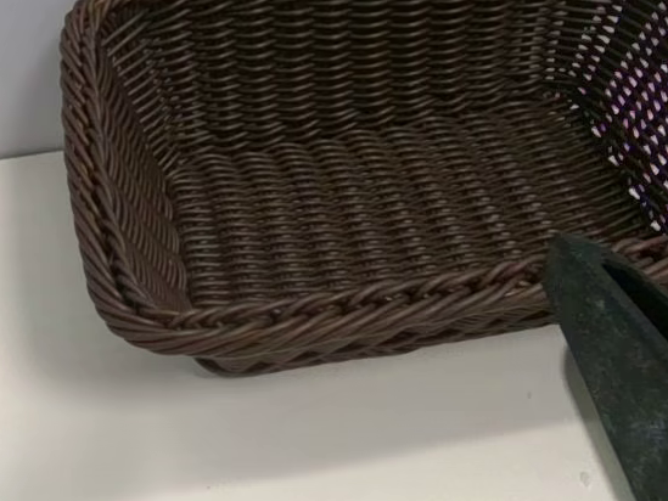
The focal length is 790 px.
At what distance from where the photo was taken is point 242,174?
41.5 cm

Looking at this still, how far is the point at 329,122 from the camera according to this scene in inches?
17.01

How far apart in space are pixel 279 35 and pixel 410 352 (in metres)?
0.165

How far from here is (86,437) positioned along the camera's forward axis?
33.5 centimetres

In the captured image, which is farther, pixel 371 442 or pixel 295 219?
pixel 295 219

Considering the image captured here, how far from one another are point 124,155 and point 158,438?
0.416ft

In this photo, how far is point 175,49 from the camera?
37.8 centimetres

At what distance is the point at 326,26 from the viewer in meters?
0.392

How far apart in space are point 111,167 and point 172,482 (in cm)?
13.6

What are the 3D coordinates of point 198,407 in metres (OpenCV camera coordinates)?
(-0.061, 0.071, 0.349)

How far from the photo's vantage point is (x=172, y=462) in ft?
1.090

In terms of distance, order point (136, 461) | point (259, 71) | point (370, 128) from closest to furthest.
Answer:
point (136, 461) < point (259, 71) < point (370, 128)

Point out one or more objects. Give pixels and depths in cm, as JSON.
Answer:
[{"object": "dark brown basket", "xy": [448, 140], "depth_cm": 43.9}]

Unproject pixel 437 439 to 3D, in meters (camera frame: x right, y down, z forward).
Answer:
(0.042, 0.081, 0.349)

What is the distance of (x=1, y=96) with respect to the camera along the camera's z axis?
39.8 cm

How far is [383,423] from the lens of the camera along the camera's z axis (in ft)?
1.152

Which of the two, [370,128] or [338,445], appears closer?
[338,445]

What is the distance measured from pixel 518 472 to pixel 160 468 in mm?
150
